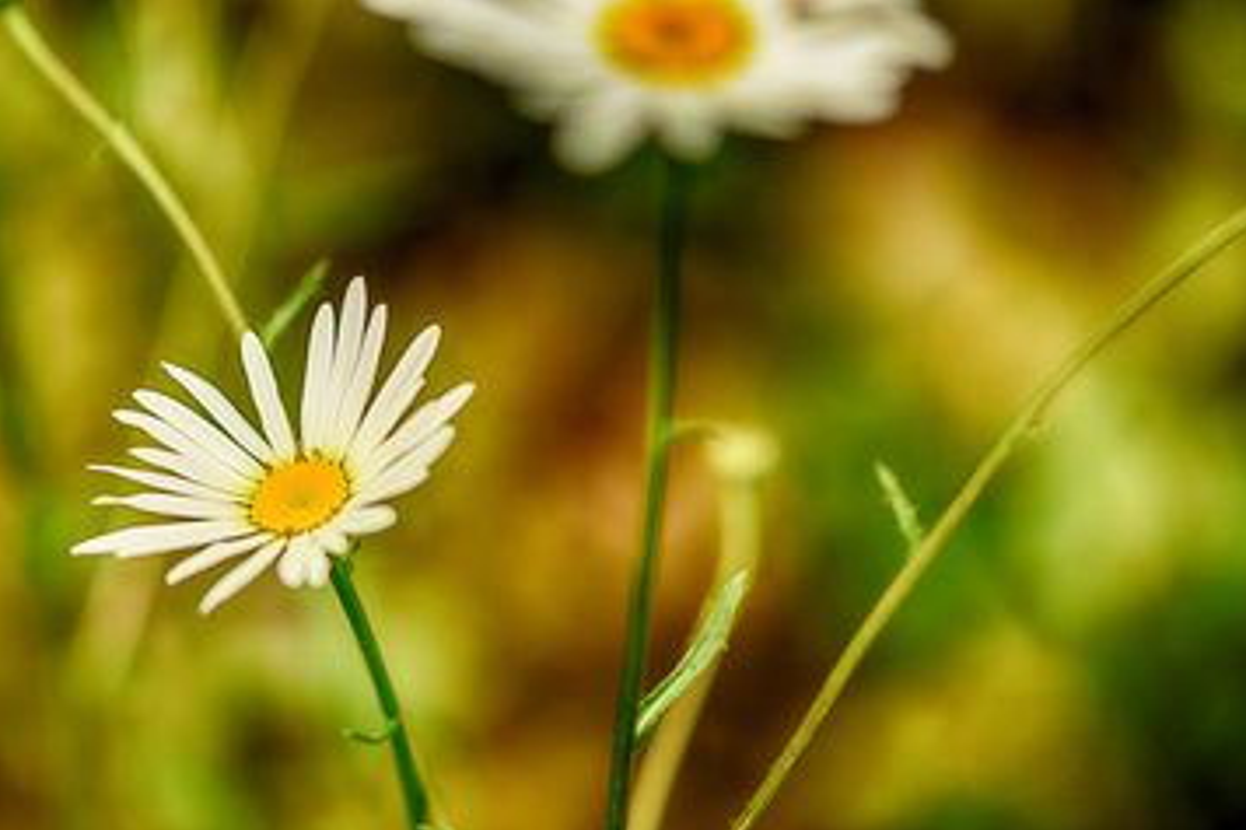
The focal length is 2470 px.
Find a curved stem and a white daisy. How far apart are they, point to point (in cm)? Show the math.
Curved stem: pixel (127, 155), depth ~ 23.5 cm
White daisy: pixel (278, 467), depth ~ 22.9 cm
Difference in the image plane ~ 3.3 cm
Depth difference = 23.5 - 22.9 = 0.6 cm
Straight-line distance = sqrt(difference in the image plane**2 + depth difference**2) = sqrt(3.3**2 + 0.6**2) = 3.4 cm
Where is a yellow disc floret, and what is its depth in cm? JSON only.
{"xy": [677, 33], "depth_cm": 24.4}
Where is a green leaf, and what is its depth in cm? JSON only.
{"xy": [694, 656], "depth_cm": 22.2}
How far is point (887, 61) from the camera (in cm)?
21.8
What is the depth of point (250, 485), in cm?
22.8
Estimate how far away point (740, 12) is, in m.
0.248
